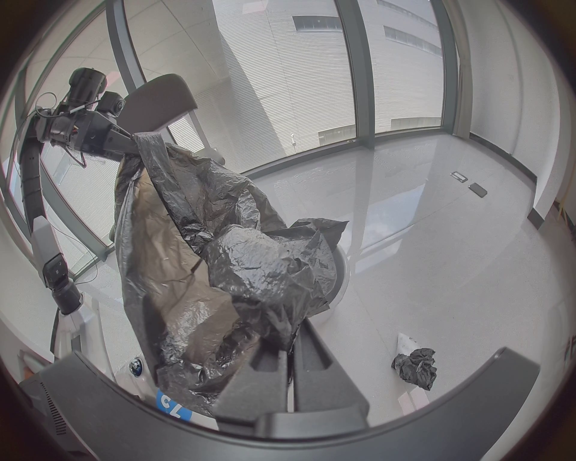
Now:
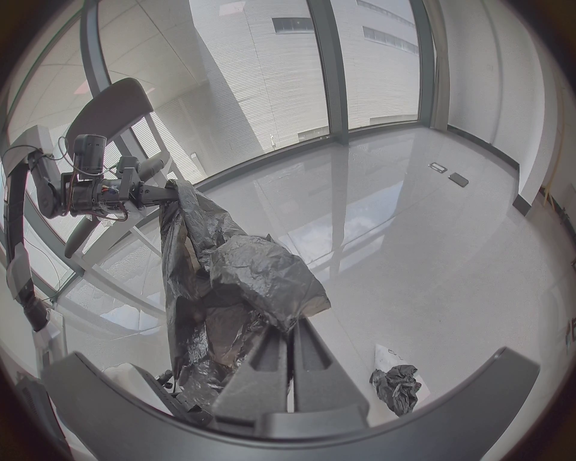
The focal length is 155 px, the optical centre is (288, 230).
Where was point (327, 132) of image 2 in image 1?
[352, 135]
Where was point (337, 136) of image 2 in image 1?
[364, 140]
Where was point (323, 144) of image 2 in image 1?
[350, 147]
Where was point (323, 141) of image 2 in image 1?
[349, 145]
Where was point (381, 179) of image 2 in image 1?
[406, 185]
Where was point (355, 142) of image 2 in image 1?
[380, 147]
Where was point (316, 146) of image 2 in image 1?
[343, 149]
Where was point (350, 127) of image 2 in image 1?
[376, 131]
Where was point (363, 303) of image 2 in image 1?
[388, 297]
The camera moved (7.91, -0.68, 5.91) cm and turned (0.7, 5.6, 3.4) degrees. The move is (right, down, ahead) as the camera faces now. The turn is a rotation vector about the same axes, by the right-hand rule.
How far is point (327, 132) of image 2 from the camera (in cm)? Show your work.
Same point in image 1: (352, 135)
Lens distortion: too large to triangulate
Estimated depth ≈ 119.5 cm
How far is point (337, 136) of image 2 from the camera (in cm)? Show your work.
Same point in image 1: (364, 140)
Lens distortion: too large to triangulate
Estimated depth ≈ 113.9 cm
